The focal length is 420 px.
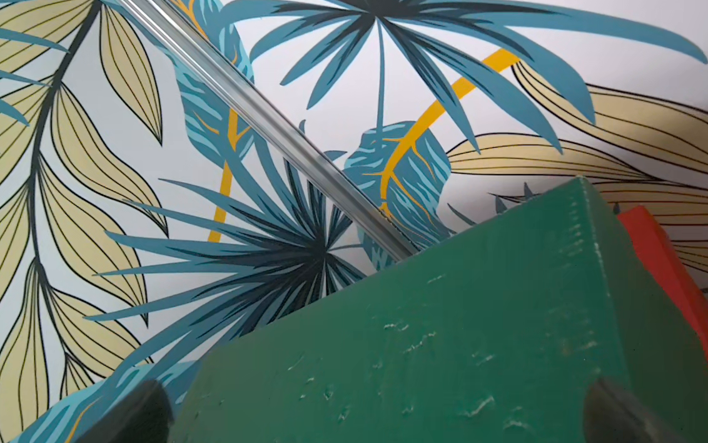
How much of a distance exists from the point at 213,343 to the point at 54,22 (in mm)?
426

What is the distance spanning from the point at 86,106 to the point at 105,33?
0.093 meters

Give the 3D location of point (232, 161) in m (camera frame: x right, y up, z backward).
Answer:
(-0.173, 0.084, -0.604)

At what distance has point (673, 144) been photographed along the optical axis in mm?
284

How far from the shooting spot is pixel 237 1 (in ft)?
1.487

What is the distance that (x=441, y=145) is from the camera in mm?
446

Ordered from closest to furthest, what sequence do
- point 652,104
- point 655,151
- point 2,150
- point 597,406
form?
point 597,406
point 652,104
point 655,151
point 2,150

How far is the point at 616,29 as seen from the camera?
0.244 m

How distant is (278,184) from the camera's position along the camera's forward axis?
63.6 cm

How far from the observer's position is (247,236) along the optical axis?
615mm

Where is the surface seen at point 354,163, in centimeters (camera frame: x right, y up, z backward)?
(0.2, 8.1, -60.1)

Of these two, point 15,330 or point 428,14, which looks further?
point 15,330

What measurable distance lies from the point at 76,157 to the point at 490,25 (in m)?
0.493

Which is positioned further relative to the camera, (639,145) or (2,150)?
(2,150)

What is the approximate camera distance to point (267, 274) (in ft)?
2.063

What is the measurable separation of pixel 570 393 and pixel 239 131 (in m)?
0.547

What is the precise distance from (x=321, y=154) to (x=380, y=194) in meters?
0.107

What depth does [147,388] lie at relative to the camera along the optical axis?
0.318ft

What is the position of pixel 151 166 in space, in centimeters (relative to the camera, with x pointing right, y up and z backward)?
(-26.3, 7.0, -55.6)

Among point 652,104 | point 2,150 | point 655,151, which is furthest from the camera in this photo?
point 2,150

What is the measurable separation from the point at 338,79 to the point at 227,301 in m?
0.324

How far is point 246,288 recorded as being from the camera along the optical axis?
24.19 inches

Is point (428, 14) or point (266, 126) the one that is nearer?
point (428, 14)
